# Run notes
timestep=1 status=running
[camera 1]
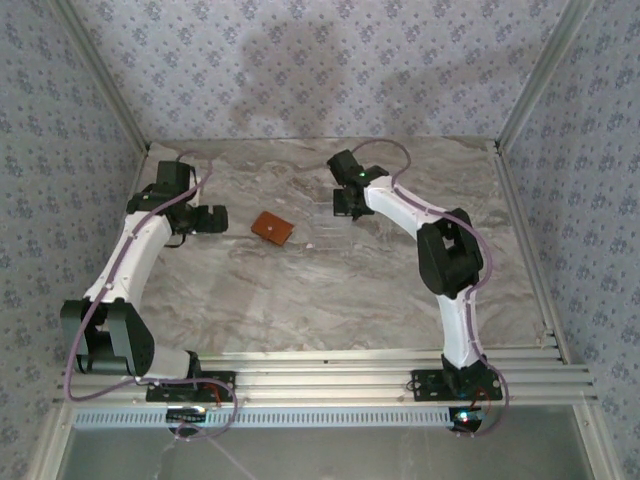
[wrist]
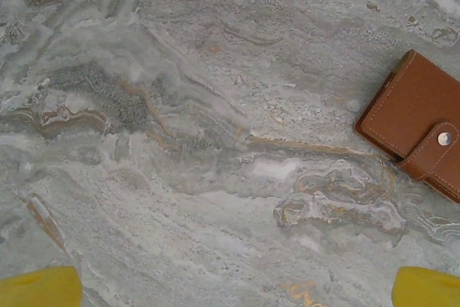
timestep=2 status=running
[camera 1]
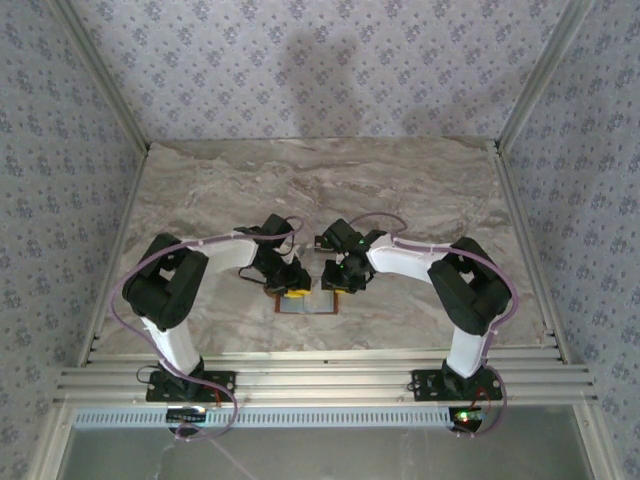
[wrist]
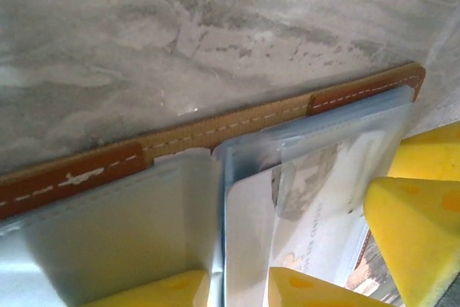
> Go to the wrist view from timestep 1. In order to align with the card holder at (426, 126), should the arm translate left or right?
right
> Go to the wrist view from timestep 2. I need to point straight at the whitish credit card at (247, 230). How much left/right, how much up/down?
0.1 inches right, then 0.8 inches up
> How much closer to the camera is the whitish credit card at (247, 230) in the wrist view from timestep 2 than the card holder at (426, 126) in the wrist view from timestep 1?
5.8 inches
